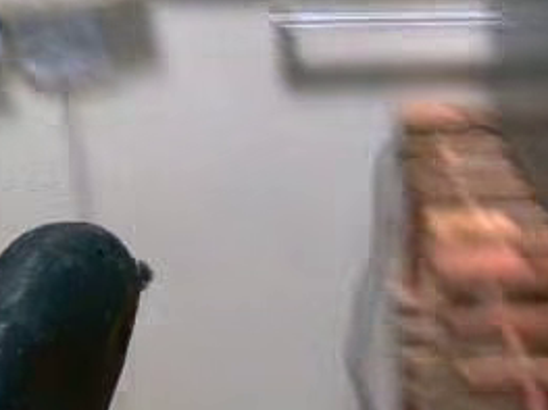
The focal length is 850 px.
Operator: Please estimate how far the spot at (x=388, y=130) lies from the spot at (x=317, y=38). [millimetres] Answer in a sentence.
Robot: The vector from the spot at (x=388, y=130) to the spot at (x=317, y=38) has a length of 106 mm.
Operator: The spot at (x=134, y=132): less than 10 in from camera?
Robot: no
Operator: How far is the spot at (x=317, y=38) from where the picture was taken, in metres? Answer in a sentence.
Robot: The spot at (x=317, y=38) is at a depth of 0.725 m.
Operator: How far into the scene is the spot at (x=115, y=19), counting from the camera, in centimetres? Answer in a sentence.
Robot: Relative to the camera, the spot at (x=115, y=19) sits at a depth of 72.8 cm.
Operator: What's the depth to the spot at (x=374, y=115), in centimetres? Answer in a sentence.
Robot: From the viewpoint of this photo, the spot at (x=374, y=115) is 75.6 cm away.
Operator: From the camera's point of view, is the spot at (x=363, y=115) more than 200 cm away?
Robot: no
